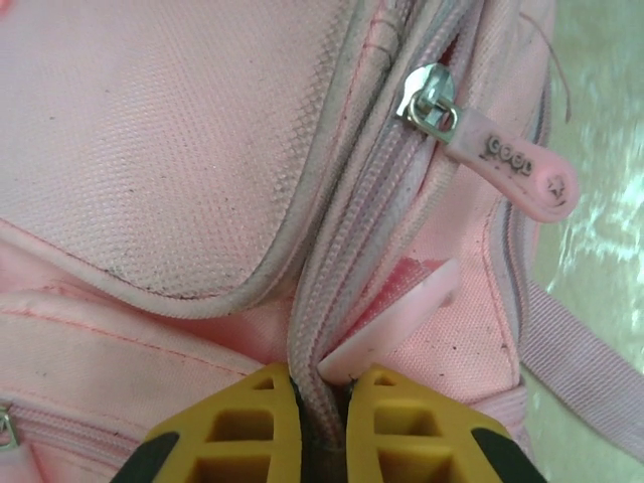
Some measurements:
### the depth at the backpack at (151, 151)?
A) 98 millimeters
B) 47 millimeters
C) 428 millimeters
D) 204 millimeters
A

### the depth at the spot at (78, 146)?
A) 169 millimeters
B) 107 millimeters
C) 426 millimeters
D) 268 millimeters
B

### the depth at the spot at (348, 368)?
A) 140 millimeters
B) 78 millimeters
C) 44 millimeters
B

### the depth at the spot at (219, 294)?
A) 82 millimeters
B) 56 millimeters
A

### the depth at the spot at (255, 67)?
A) 176 millimeters
B) 27 millimeters
C) 94 millimeters
D) 51 millimeters
C

### the depth at the spot at (425, 204)?
A) 334 millimeters
B) 165 millimeters
C) 81 millimeters
C

